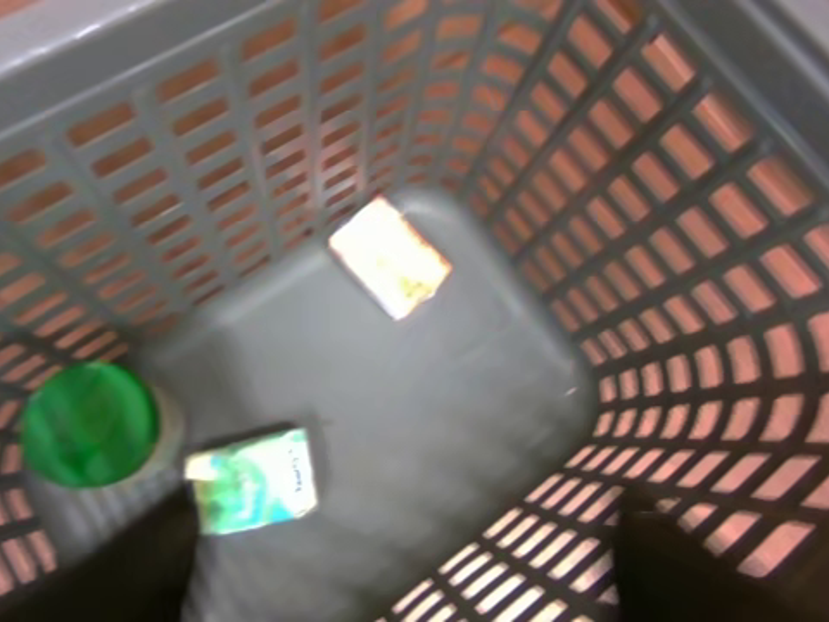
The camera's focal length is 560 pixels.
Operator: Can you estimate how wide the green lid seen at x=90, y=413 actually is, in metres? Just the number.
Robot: 0.067
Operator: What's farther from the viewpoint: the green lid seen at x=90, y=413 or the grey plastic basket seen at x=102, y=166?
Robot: green lid
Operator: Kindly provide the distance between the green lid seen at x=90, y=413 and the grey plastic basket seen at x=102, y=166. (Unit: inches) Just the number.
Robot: 5.7
